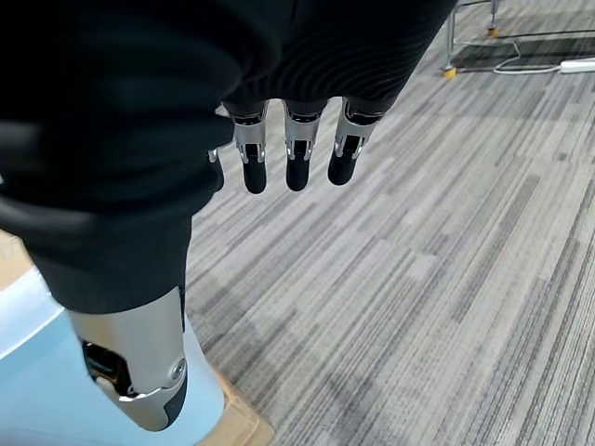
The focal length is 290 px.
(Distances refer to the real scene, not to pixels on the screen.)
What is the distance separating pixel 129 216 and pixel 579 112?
4.224 ft

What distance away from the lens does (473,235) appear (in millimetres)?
674

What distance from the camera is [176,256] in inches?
2.58

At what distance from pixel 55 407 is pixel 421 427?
46.5cm

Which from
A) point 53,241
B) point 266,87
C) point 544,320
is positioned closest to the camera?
point 53,241

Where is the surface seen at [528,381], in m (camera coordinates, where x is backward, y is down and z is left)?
(-0.439, 0.217, -0.369)

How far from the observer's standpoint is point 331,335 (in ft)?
1.912

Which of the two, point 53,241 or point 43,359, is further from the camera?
point 43,359

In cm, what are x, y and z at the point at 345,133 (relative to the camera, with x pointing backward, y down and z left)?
(-14.7, -5.2, -3.1)

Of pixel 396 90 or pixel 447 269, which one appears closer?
pixel 396 90

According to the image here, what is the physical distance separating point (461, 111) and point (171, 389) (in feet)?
4.101

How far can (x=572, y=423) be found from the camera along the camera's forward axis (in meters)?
0.389

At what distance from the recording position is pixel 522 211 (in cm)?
68.4

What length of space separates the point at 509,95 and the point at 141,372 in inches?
53.61

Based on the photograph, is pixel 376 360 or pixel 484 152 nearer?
pixel 376 360

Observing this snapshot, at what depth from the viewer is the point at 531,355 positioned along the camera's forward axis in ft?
1.516

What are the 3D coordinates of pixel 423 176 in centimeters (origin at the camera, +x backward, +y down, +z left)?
(-87.3, -18.0, -41.6)

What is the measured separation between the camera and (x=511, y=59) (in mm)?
1182

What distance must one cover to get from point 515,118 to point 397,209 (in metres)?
0.539

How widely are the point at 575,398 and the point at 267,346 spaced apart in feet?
1.606

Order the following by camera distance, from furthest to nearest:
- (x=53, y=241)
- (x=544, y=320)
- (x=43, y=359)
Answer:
(x=544, y=320) → (x=43, y=359) → (x=53, y=241)

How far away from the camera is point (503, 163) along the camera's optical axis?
2.702 ft

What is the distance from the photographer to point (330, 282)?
686 mm
